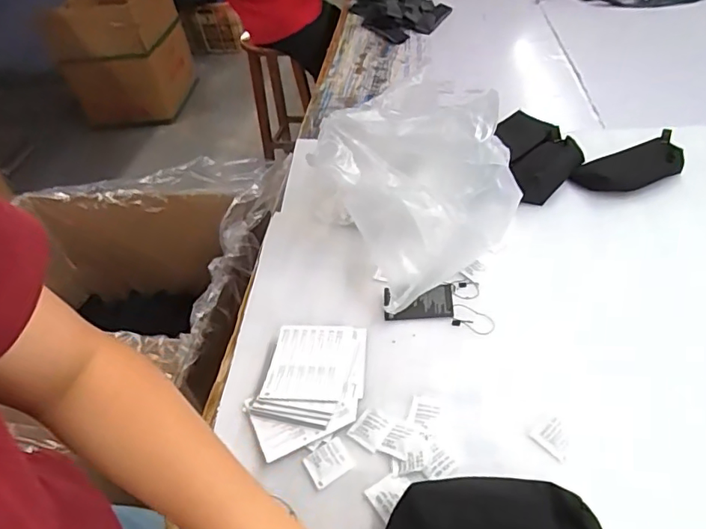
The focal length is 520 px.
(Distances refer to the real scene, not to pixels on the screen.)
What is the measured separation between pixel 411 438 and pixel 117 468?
0.288 meters

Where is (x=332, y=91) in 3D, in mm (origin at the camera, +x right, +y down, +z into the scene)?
(-48, -415, 1235)

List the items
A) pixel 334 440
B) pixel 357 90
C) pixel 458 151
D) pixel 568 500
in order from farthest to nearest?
pixel 357 90
pixel 458 151
pixel 334 440
pixel 568 500

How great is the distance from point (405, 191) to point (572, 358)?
39.8cm

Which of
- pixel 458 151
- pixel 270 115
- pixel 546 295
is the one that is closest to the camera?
pixel 458 151

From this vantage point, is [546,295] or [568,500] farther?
[546,295]

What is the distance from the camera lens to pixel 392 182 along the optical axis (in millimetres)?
651

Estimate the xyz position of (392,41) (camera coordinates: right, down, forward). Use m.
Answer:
(0.114, -0.642, 1.460)

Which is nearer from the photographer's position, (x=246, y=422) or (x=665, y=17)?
(x=246, y=422)

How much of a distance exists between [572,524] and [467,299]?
0.303 metres

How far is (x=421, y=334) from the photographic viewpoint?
654 mm

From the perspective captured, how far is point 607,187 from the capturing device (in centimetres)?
83.1

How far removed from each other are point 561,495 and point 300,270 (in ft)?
1.506

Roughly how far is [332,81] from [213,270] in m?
0.553

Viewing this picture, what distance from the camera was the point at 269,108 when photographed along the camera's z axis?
2.315 m

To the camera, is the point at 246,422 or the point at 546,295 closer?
the point at 246,422

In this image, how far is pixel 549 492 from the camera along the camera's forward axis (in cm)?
45.9

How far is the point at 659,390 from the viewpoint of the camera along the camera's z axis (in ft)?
2.429

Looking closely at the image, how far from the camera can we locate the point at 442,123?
62.9 cm

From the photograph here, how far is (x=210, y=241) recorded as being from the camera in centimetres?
125.5

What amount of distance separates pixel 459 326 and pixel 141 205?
884 mm

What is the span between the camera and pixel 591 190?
82.9cm

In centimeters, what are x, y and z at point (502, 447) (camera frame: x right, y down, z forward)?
(15.6, 19.1, 53.6)
